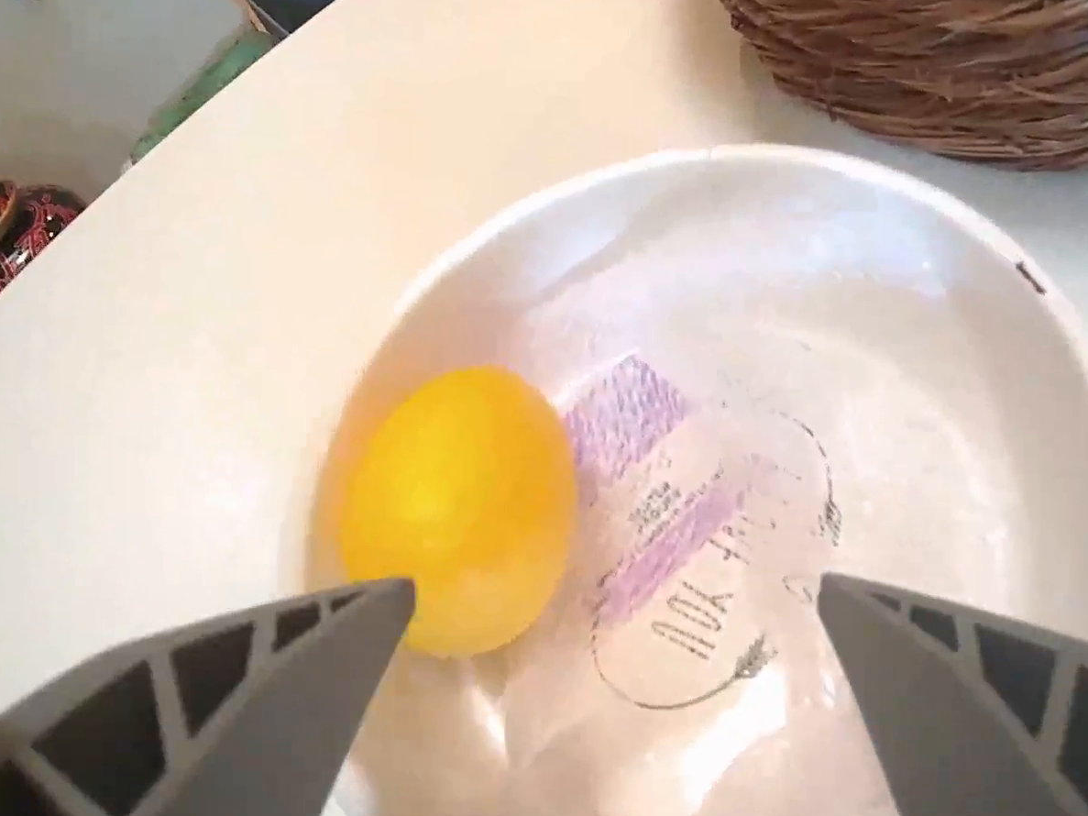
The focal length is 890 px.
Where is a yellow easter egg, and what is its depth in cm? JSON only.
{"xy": [448, 528], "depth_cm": 14.9}
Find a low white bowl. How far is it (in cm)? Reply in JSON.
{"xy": [1082, 454], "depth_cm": 13.4}
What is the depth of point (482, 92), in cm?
29.7
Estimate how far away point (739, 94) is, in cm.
26.1
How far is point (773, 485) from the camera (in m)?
0.176
